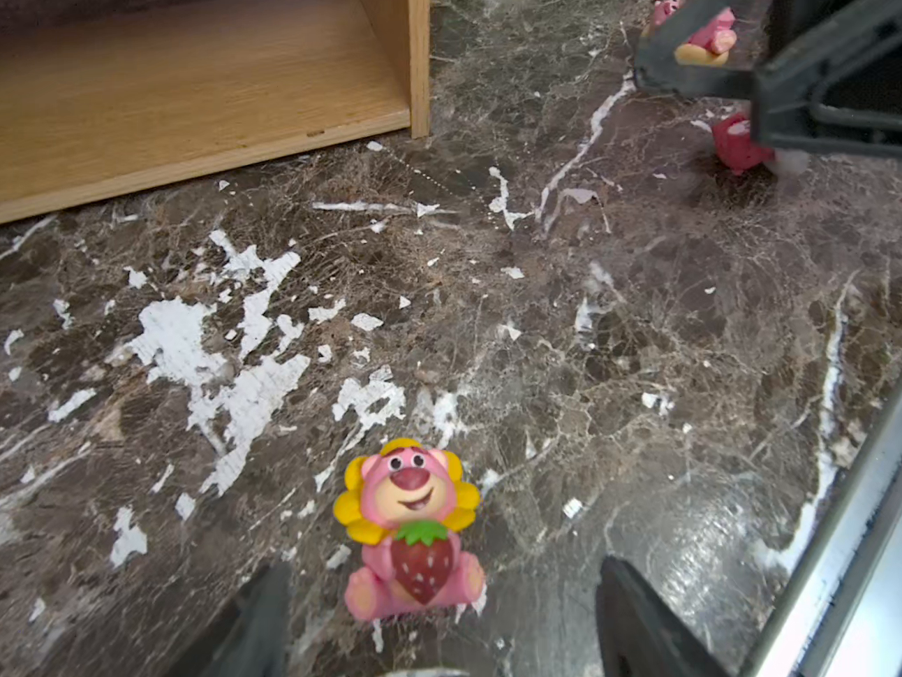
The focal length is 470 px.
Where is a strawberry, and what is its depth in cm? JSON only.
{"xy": [419, 550], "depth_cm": 15.7}
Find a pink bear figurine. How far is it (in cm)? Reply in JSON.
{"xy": [405, 506], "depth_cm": 17.1}
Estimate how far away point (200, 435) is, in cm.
21.6
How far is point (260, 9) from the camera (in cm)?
33.5
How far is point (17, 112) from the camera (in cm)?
27.9
